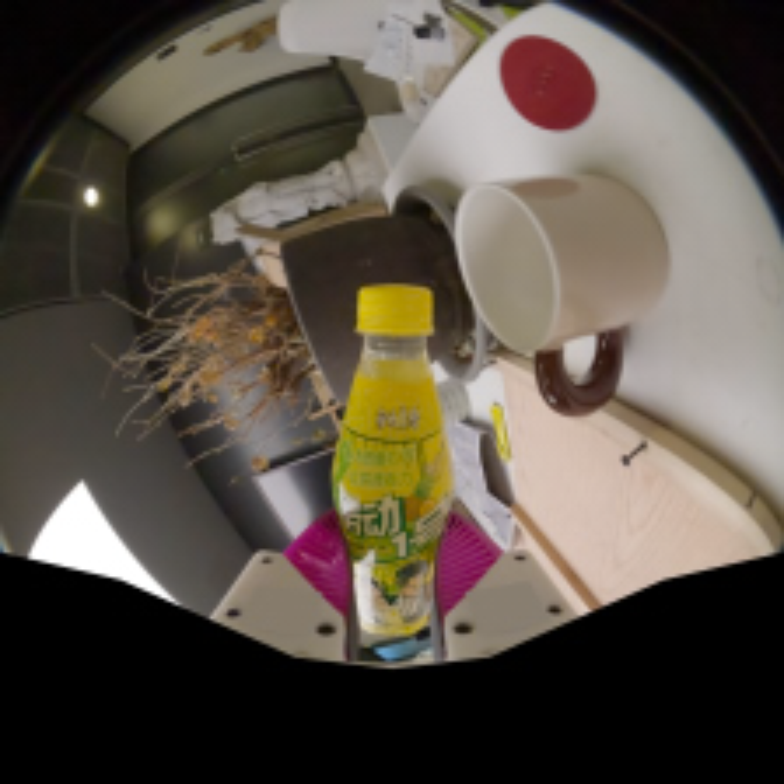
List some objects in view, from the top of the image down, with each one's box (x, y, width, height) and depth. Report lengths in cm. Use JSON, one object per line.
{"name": "white cloth", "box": [210, 161, 147, 95], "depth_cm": 161.2}
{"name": "white mug", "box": [455, 175, 213, 241], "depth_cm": 15.9}
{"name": "white paper sheet", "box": [448, 424, 66, 126], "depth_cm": 60.2}

